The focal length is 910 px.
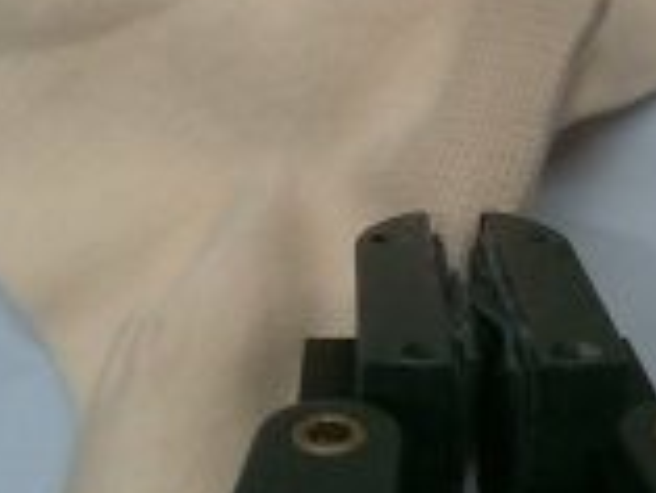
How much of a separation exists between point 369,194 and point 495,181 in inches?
0.62

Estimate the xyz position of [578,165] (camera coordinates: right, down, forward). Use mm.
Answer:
(34, -11, 122)

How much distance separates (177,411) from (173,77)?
0.170 ft

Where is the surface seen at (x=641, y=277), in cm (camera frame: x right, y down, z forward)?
(4.0, 0.4, 11.5)

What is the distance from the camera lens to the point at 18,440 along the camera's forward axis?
127 millimetres

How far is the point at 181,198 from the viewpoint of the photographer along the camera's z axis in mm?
127

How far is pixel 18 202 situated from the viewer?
134 millimetres

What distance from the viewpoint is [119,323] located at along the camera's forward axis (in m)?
0.121

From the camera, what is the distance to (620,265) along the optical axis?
116mm

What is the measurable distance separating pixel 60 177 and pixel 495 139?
6.4 centimetres

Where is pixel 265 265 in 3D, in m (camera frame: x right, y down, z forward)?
(-0.007, 0.002, 0.110)

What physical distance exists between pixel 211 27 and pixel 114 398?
0.181 feet

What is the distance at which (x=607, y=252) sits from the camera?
0.384 feet

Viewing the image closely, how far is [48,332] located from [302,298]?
0.041 meters

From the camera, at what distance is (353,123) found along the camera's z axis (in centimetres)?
12.2

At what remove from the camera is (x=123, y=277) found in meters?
0.123

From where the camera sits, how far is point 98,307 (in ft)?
0.407
